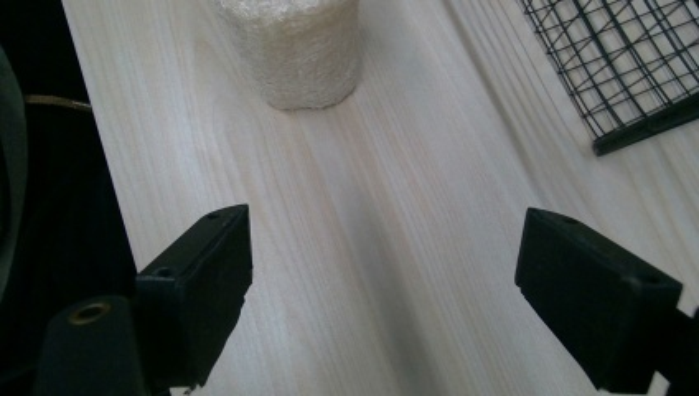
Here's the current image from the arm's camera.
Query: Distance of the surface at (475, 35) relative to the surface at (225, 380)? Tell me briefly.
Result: About 0.220 m.
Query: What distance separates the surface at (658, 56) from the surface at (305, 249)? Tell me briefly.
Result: 0.209 m or so.
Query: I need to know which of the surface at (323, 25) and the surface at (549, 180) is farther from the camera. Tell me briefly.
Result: The surface at (549, 180).
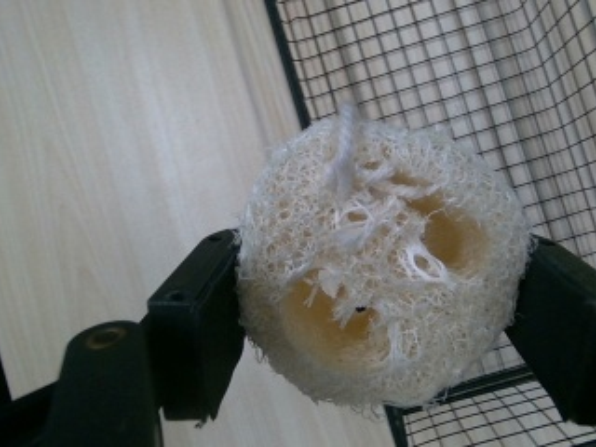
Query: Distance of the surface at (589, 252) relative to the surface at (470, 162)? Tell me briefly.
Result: About 0.221 m.
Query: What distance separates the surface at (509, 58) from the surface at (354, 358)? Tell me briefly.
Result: 0.241 m or so.
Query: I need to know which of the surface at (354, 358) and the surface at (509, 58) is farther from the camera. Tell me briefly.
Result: The surface at (509, 58).
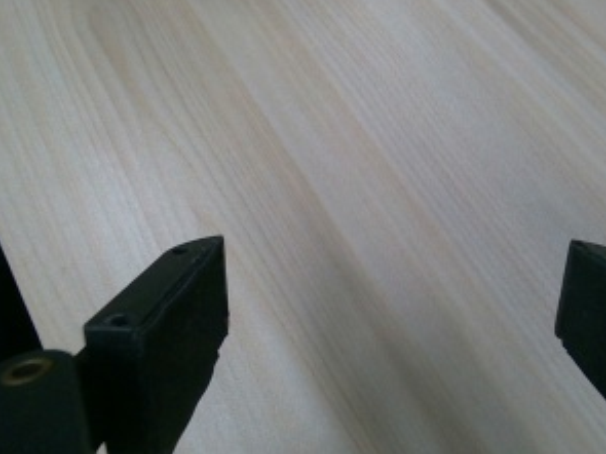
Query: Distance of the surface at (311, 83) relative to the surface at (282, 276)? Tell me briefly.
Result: About 0.074 m.
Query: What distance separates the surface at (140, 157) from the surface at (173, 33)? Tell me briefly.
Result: 0.054 m or so.
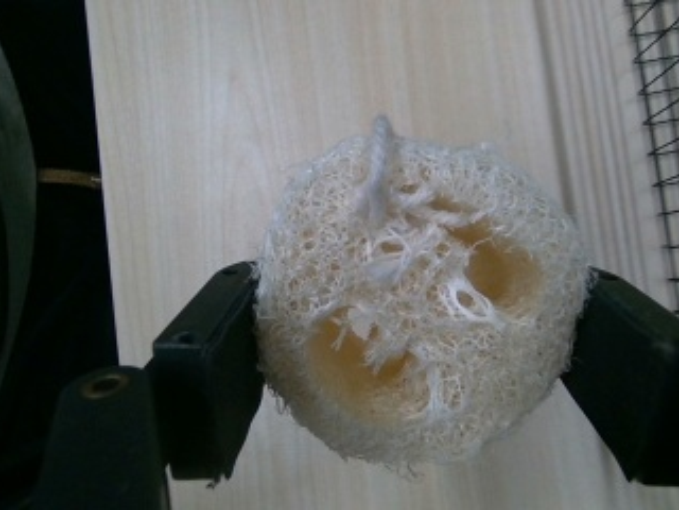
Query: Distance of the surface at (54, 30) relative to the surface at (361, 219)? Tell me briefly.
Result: About 0.381 m.
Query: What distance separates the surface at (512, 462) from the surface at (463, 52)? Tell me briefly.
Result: 0.178 m or so.
